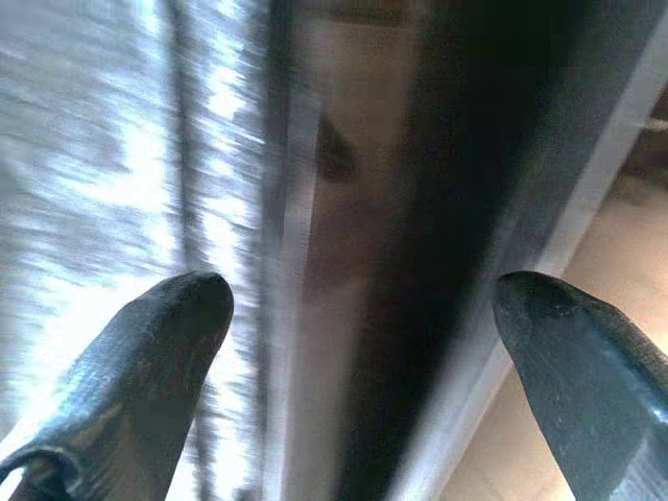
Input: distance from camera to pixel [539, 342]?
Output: ~8.0 cm
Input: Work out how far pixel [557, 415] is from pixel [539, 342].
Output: ~1.3 cm
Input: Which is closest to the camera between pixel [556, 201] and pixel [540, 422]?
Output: pixel [540, 422]
